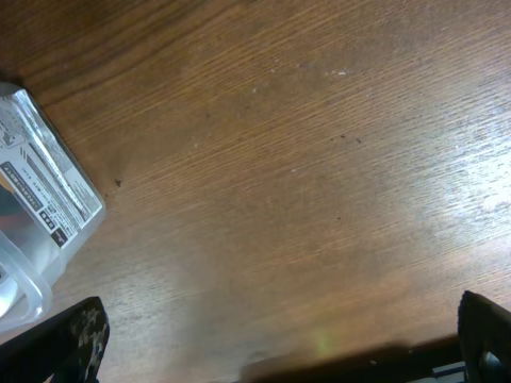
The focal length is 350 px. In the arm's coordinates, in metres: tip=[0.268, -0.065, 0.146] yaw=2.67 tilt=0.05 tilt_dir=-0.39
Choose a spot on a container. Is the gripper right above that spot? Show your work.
Container: at (18, 205)
Spot straight below the gripper: (281, 144)
Offset right in the picture ≈ -0.142 m
Offset up in the picture ≈ -0.016 m
Picture right, in the arm's axes = (cos(yaw), sin(yaw)) = (cos(2.67), sin(2.67)) = (-0.891, 0.454)
Picture up, in the arm's axes = (-sin(yaw), cos(yaw)) = (-0.454, -0.891)
Move = offset right · picture right + offset up · picture up = -0.142 · (-0.891, 0.454) + (-0.016) · (-0.454, -0.891) = (0.134, -0.050) m
New position = tip + move = (0.268, -0.065) + (0.134, -0.050) = (0.402, -0.115) m
Length of the move = √(0.134² + (-0.050)²) = 0.143 m
Lined up (within 0.02 m)? 0.143 ≥ 0.02, so no
